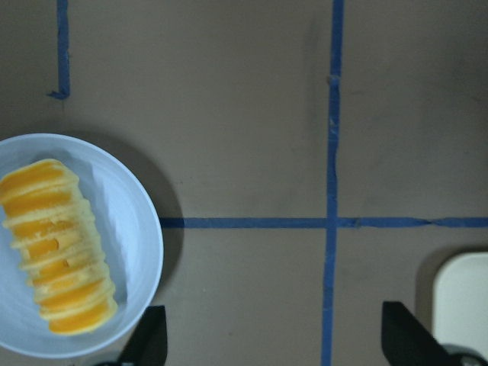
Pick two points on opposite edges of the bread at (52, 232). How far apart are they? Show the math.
Actual size ≈ 15.0 cm
Edges: (28, 165), (89, 331)
Size in the image = √((89 − 28)² + (331 − 165)²) = 177 px
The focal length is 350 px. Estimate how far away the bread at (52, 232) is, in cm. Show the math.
Depth = focal length × actual size / size in the image = 350 × 15.0 / 177 = 29.7 cm
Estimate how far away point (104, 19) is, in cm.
31.4
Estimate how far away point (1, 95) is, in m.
0.32
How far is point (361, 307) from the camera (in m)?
0.34
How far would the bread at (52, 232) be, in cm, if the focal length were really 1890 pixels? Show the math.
Depth = focal length × actual size / size in the image = 1890 × 15.0 / 177 = 160.2 cm
